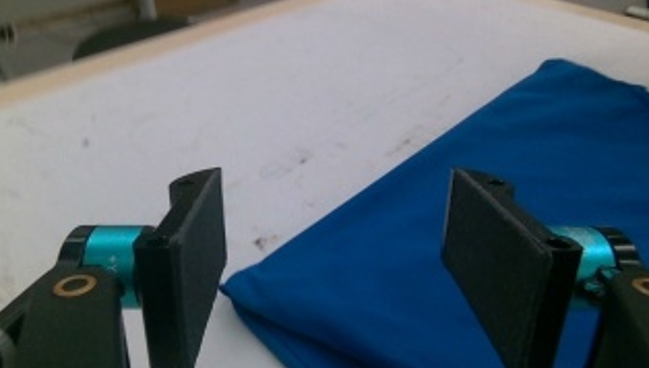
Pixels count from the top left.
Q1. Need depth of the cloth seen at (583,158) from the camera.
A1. ~12.1 inches

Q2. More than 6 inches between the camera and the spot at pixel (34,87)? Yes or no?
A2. yes

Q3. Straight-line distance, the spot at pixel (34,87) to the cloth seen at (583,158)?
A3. ~16.4 inches

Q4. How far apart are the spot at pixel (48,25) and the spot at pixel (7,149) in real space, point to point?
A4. ~85.7 inches

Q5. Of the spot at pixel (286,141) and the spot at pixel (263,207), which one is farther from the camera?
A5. the spot at pixel (286,141)

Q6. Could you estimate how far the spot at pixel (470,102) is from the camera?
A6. ~14.3 inches

